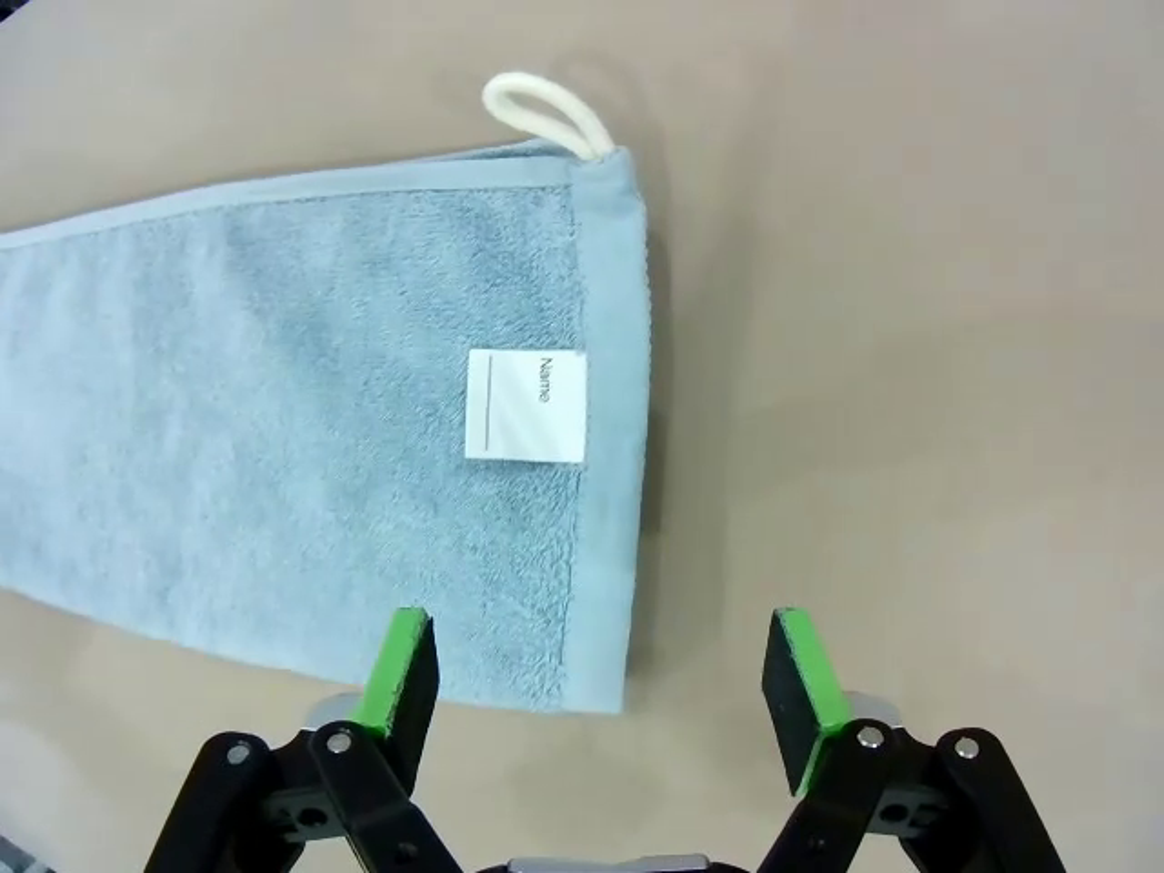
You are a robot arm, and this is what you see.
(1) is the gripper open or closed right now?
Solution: the gripper is open.
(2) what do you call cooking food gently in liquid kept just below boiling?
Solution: simmering
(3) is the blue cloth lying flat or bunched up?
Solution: it's lying flat on the surface.
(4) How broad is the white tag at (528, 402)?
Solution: That'd be about 0.035 m.
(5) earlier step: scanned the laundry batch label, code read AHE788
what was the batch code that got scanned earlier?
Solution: AHE788
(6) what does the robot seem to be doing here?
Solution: handling a towel
